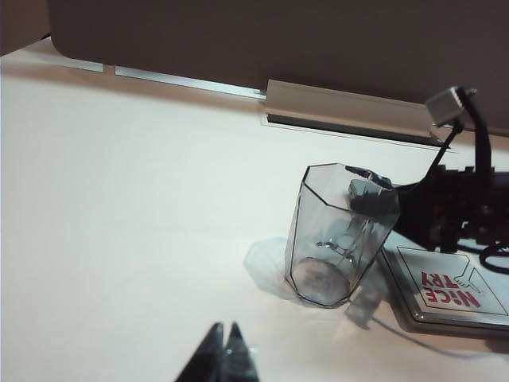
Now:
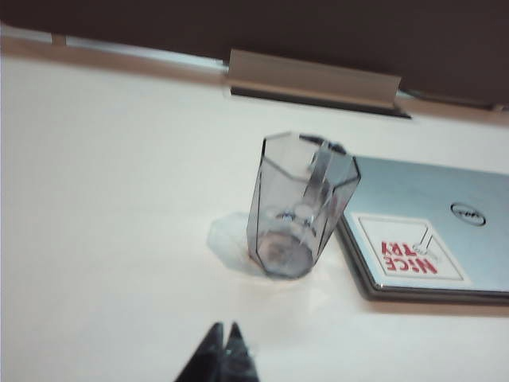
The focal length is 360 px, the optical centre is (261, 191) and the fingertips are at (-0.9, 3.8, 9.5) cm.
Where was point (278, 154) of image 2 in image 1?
[319, 183]
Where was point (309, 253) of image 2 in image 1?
[346, 282]
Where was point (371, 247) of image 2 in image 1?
[410, 277]
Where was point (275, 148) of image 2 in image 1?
[319, 178]
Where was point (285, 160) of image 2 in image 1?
[326, 189]
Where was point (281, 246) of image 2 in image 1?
[317, 273]
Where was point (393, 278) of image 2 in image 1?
[434, 310]
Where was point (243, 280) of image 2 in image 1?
[276, 303]
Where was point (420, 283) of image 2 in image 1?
[462, 316]
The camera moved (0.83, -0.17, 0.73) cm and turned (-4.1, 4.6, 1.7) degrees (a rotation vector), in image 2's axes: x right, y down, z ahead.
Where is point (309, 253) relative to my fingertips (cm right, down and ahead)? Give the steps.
In image 1: (346, 282)
Lens distortion: small
With the camera's turn undone = (346, 282) rotated by (4.1, -4.6, -1.7) degrees = (317, 252)
Shift in x = 317 - 309 = 8 px, too small to triangulate
Depth by eye: about 30.0 cm
Right of the camera = (x - centre x) * depth / focal length = (309 - 261) * 30.0 / 360 = 4.0 cm
Down from the camera = (y - centre y) * depth / focal length = (253 - 191) * 30.0 / 360 = 5.2 cm
Offset = (right, down, depth) - fingertips = (4.0, 5.2, 30.0) - (-0.9, 3.8, 9.5) = (4.9, 1.4, 20.5) cm
Would the fingertips close on that exact spot? no
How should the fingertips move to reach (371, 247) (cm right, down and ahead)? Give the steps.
In image 1: (410, 277)
Lens distortion: small
With the camera's turn undone = (410, 277) rotated by (4.1, -4.6, -1.7) degrees = (377, 244)
Shift in x = 377 - 371 = 6 px, too small to triangulate
Depth by eye: about 33.4 cm
Right of the camera = (x - centre x) * depth / focal length = (371 - 261) * 33.4 / 360 = 10.2 cm
Down from the camera = (y - centre y) * depth / focal length = (247 - 191) * 33.4 / 360 = 5.2 cm
Offset = (right, down, depth) - fingertips = (10.2, 5.2, 33.4) - (-0.9, 3.8, 9.5) = (11.1, 1.4, 23.9) cm
Would the fingertips close on that exact spot? no
